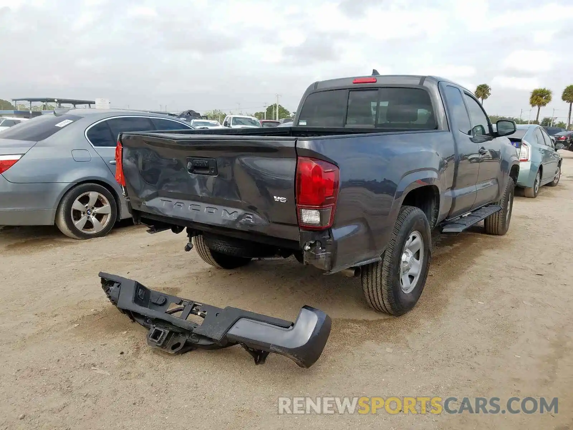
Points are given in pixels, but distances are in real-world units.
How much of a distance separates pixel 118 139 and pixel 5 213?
245cm

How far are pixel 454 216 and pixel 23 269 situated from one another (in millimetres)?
4454

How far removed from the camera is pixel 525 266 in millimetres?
4848

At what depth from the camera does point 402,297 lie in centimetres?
338

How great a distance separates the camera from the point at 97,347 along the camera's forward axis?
9.90 feet

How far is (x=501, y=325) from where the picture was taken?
136 inches

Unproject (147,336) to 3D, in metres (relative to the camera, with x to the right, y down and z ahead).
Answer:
(-0.93, 0.81, 2.96)

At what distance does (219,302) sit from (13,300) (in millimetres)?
1767

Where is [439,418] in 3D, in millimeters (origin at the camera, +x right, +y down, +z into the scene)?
(824, 1091, 2379)

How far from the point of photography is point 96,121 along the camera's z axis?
5.79 meters

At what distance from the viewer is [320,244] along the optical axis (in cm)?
260

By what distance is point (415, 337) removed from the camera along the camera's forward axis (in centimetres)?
322

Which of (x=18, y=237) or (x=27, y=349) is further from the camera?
(x=18, y=237)

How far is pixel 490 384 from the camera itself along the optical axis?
268cm

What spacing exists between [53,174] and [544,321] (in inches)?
207

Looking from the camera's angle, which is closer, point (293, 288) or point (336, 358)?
point (336, 358)

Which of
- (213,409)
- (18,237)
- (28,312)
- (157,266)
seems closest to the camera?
(213,409)

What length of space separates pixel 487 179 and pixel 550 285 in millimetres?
1356

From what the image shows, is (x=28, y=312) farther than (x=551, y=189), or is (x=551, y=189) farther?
(x=551, y=189)

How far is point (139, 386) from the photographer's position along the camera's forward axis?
2604 mm

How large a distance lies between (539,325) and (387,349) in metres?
1.34

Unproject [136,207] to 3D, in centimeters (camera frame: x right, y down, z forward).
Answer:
(-116, -6, 345)

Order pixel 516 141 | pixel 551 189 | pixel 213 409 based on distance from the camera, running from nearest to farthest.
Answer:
1. pixel 213 409
2. pixel 516 141
3. pixel 551 189
